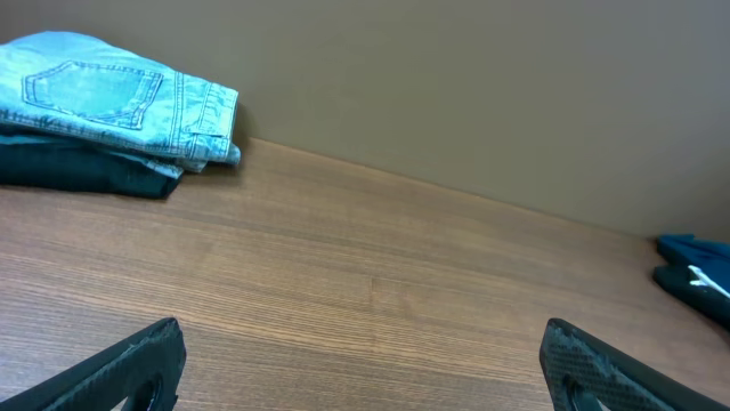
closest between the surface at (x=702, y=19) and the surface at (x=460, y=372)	the surface at (x=460, y=372)
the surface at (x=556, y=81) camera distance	54.8 cm
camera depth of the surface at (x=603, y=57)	53.0 cm
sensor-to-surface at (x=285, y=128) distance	58.1 cm
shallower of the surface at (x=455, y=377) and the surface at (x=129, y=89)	the surface at (x=455, y=377)
